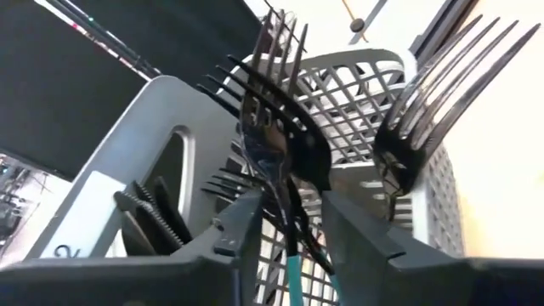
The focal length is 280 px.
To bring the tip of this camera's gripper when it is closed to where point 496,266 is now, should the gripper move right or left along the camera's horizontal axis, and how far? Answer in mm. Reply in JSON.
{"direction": "right", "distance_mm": 19}

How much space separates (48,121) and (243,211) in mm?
714

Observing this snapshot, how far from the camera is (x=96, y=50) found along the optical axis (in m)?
0.640

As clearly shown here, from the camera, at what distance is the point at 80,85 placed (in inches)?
24.65

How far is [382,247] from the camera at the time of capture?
0.209 ft

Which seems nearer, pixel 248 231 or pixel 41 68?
pixel 248 231

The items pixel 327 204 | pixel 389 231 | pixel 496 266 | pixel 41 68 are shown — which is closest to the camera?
pixel 496 266

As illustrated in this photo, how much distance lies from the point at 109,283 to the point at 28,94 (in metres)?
0.755

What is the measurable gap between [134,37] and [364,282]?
0.743 metres

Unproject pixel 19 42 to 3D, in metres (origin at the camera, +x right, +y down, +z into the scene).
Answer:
(-0.533, -0.238, 0.571)

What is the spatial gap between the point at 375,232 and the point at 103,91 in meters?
0.743

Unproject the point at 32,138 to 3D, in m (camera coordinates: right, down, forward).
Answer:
(-0.518, -0.036, 0.584)

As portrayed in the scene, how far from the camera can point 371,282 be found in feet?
0.231

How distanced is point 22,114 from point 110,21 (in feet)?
0.899

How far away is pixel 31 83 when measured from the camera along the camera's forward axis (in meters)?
0.582

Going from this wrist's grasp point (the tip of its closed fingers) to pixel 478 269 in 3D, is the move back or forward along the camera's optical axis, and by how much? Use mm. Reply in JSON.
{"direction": "back", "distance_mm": 72}

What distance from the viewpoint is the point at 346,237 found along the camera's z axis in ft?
0.279

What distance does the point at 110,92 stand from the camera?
658 millimetres

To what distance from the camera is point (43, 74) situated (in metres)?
0.592

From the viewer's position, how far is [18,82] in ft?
1.874

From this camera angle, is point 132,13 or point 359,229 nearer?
point 359,229

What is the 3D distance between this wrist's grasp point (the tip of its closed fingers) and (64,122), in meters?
0.703

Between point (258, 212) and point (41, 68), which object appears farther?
point (41, 68)

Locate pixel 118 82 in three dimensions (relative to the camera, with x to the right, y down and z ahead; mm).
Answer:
(-379, -179, 665)

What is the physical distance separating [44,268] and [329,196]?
0.079 meters

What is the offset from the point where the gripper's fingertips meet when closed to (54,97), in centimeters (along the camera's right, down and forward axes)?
(-49.6, -14.8, 49.4)

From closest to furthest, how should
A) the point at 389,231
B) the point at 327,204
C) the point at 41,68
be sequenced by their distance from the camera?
the point at 389,231 < the point at 327,204 < the point at 41,68
